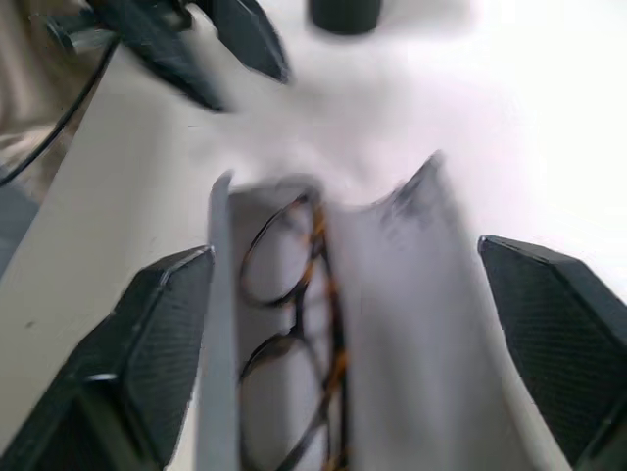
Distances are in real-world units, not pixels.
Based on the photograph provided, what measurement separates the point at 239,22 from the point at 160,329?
0.137m

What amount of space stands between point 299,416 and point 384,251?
9.1cm

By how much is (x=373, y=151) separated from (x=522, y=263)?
0.173 metres

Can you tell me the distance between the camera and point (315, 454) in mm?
149

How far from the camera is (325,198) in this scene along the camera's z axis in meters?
0.223

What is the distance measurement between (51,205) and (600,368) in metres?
0.257

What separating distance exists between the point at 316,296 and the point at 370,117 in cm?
14.0

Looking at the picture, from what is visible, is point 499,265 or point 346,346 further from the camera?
point 346,346

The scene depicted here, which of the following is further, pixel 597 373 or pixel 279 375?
pixel 279 375

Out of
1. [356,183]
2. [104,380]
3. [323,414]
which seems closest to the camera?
[104,380]

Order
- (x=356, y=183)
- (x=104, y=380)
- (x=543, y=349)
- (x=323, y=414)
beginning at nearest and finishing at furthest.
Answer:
(x=104, y=380) → (x=543, y=349) → (x=323, y=414) → (x=356, y=183)

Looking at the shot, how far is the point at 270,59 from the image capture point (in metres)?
0.159

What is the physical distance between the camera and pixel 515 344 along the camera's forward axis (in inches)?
3.37

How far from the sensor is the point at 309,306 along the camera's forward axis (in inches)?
7.27

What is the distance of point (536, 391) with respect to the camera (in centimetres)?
7.7

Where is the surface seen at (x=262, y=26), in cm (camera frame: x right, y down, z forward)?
(-1.8, -8.4, 15.4)

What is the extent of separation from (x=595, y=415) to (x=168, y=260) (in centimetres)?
8.4

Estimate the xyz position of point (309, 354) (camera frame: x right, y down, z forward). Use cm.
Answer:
(0.1, 5.3, 17.3)

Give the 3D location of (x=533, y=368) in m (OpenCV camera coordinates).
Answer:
(0.046, 0.027, 0.078)

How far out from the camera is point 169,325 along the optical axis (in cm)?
7.1

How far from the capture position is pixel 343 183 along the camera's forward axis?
0.230 meters

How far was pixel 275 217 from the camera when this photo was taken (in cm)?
20.8

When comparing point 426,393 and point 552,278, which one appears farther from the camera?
point 426,393
